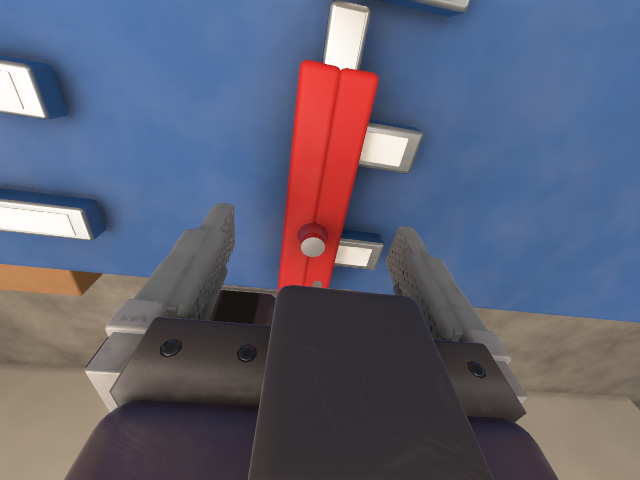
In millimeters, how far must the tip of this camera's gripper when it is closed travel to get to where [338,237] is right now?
34

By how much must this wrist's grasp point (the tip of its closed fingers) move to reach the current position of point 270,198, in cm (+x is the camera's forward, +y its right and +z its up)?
(4.4, -3.5, 2.9)

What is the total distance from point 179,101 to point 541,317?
6.328ft

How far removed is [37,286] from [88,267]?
0.95m

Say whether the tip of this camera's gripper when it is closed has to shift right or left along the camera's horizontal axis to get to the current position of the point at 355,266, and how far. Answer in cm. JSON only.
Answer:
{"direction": "right", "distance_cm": 3.2}

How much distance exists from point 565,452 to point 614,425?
559mm

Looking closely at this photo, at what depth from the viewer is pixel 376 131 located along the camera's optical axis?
16.1cm

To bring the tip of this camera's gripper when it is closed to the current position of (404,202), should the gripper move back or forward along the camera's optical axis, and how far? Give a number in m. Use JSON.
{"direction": "forward", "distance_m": 0.050}

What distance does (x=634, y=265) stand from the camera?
0.834 feet

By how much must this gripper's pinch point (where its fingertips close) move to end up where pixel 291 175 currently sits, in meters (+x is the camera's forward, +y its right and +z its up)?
(0.004, -0.015, 0.037)

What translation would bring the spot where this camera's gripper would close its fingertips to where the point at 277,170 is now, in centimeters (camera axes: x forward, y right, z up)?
(3.2, -2.8, 4.7)

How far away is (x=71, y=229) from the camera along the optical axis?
0.620 feet

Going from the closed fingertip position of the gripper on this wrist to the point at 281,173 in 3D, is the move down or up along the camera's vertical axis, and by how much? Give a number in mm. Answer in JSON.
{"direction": "up", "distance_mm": 46}

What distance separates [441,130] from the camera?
179 millimetres

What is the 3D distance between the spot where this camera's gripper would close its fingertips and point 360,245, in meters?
0.06

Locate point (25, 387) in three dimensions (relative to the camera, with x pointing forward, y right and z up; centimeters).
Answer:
(144.4, -161.9, -81.1)

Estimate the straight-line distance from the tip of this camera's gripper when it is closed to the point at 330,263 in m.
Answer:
0.05

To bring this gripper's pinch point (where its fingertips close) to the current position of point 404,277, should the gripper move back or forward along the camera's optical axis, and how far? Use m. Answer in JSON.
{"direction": "back", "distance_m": 0.018}

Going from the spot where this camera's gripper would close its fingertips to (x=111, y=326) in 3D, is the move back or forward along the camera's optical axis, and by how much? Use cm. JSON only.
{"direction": "back", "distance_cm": 8.5}

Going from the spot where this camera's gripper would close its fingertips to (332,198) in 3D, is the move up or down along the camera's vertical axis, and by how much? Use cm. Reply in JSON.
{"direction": "up", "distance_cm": 2.4}
